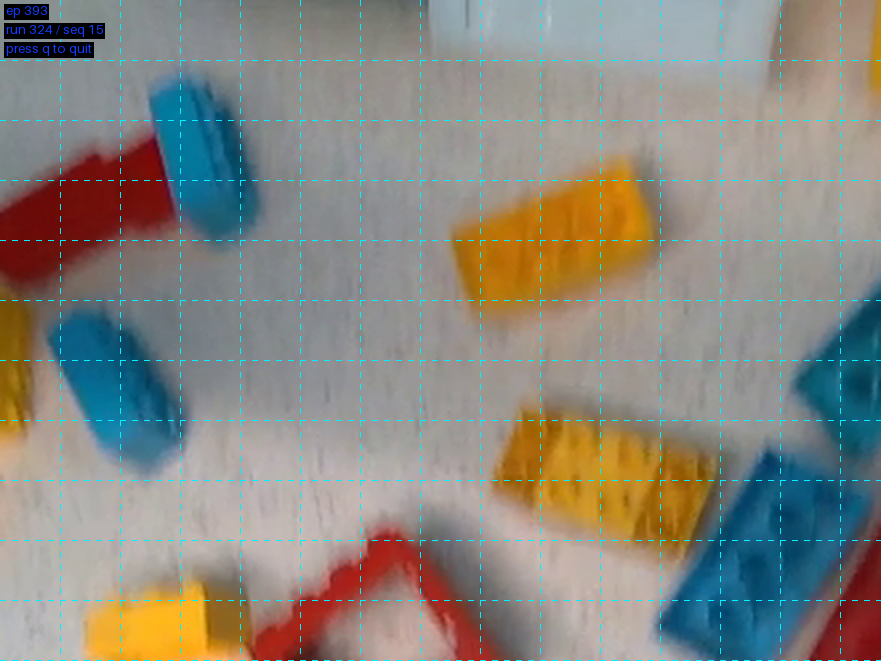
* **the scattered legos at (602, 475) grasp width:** 33 mm.
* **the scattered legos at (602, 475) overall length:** 63 mm.
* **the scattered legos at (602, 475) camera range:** 314 mm.
